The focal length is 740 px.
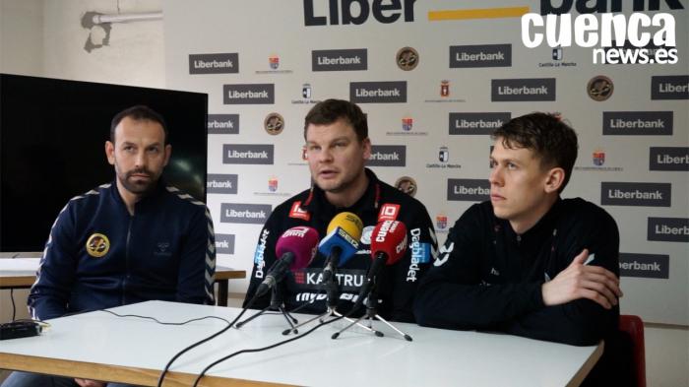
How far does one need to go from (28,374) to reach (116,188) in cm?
79

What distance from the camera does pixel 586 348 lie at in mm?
1785

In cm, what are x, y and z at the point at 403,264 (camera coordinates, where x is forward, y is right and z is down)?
(241, 19, 23)

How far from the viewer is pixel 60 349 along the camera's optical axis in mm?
1693

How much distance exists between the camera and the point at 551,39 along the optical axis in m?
4.32

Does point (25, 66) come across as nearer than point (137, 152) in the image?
No

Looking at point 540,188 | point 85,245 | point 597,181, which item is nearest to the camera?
point 540,188

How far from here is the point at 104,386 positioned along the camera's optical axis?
2.04 meters

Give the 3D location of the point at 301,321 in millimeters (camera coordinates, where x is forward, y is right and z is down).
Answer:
(2074, -120, 358)

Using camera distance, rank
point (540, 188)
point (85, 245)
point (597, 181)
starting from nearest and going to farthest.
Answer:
point (540, 188), point (85, 245), point (597, 181)

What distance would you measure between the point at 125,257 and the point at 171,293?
0.21 meters

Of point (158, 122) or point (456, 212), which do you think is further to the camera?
point (456, 212)

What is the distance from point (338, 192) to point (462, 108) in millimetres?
2111

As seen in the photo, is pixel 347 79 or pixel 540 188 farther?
pixel 347 79

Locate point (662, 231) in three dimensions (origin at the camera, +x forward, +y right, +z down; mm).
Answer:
(4125, 1771, 214)

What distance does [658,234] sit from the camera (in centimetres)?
413

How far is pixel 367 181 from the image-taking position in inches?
103

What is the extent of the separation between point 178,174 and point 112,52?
8.62 feet

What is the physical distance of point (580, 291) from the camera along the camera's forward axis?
1.83m

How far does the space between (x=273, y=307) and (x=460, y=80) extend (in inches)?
117

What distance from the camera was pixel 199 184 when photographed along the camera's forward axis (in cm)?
375

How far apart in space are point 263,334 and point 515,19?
313 centimetres

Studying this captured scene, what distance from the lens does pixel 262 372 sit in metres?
1.46
